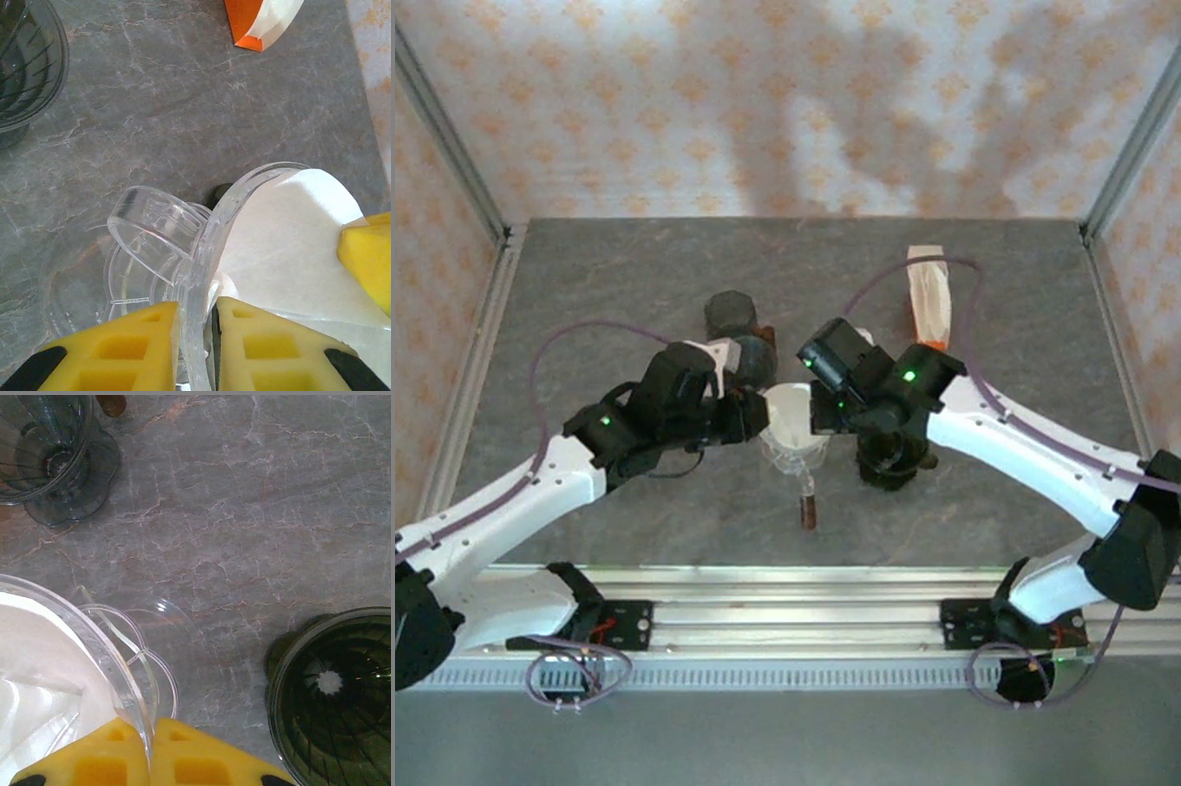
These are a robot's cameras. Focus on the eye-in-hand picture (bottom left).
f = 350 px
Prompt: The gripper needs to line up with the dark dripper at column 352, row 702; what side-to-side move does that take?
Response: right by 13.9 cm

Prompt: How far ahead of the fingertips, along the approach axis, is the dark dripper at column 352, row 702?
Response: 11.8 cm

